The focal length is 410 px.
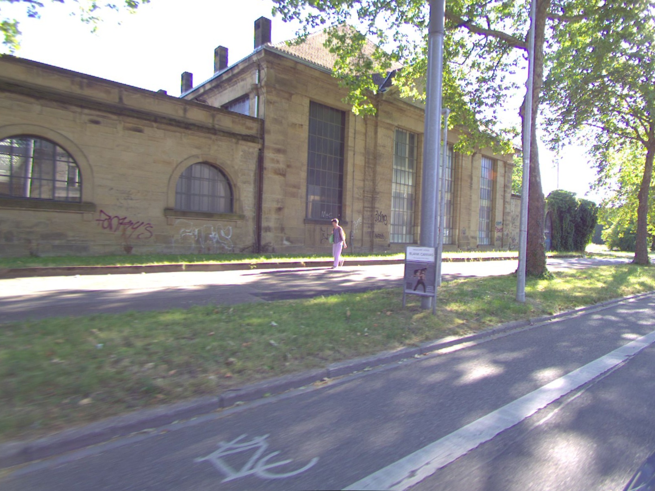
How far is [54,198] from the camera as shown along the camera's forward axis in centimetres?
1263

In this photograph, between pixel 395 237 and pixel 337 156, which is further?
pixel 395 237

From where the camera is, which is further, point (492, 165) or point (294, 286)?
point (492, 165)

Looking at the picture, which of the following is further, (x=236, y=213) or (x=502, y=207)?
(x=502, y=207)

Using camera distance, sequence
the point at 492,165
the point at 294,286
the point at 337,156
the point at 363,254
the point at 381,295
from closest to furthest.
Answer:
the point at 381,295
the point at 294,286
the point at 363,254
the point at 337,156
the point at 492,165

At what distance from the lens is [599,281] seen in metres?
12.7

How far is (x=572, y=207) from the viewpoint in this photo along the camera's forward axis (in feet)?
124

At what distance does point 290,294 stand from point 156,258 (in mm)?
5435

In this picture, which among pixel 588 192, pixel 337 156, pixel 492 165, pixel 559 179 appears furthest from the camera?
pixel 588 192

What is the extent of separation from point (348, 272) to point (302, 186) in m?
6.42

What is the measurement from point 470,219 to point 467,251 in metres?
4.65

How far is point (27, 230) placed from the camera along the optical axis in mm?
12055

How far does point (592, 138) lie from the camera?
25708 mm

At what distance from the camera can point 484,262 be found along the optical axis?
20304mm

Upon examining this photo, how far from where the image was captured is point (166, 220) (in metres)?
14.5

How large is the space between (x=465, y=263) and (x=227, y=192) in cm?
1106

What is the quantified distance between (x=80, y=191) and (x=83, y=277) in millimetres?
4575

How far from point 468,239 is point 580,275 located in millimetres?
11641

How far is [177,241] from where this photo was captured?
14.8 meters

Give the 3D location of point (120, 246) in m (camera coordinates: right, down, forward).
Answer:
(-6.73, 0.04, 13.60)

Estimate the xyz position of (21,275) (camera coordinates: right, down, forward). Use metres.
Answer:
(-6.62, 0.63, 9.17)

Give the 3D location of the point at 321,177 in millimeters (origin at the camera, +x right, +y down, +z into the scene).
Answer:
(-286, -3094, 19253)

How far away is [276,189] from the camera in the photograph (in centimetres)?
1714
